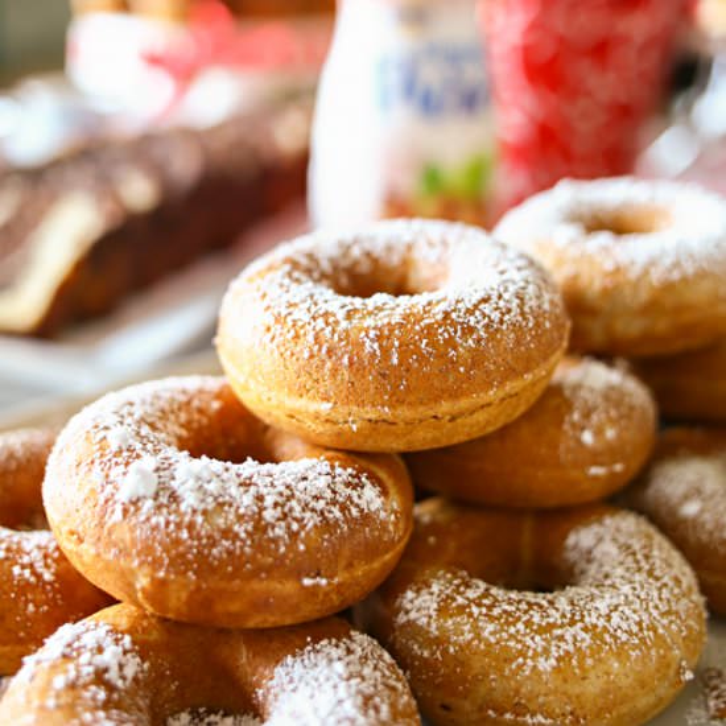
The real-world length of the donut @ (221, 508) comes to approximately 7 cm.
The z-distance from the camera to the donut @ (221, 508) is 28 cm.
